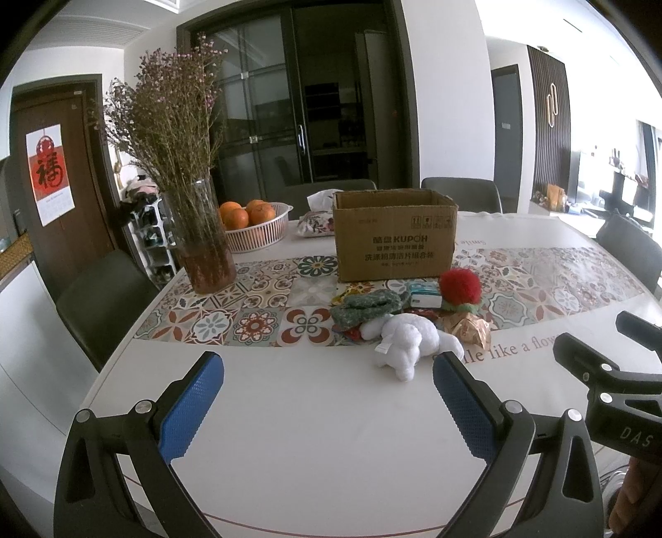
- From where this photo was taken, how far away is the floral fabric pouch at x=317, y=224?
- 69.8 centimeters
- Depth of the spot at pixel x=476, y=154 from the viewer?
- 137.6 centimeters
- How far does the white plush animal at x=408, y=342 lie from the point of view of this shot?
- 28.7 centimeters
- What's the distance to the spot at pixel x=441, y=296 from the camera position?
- 37.7 centimeters
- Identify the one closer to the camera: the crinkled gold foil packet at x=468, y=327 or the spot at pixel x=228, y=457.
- the spot at pixel x=228, y=457
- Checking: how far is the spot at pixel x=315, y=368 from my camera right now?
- 34.1 centimeters
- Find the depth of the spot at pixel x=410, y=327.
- 29.7 centimeters
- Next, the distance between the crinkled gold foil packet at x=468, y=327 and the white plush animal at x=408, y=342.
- 11.3 centimeters
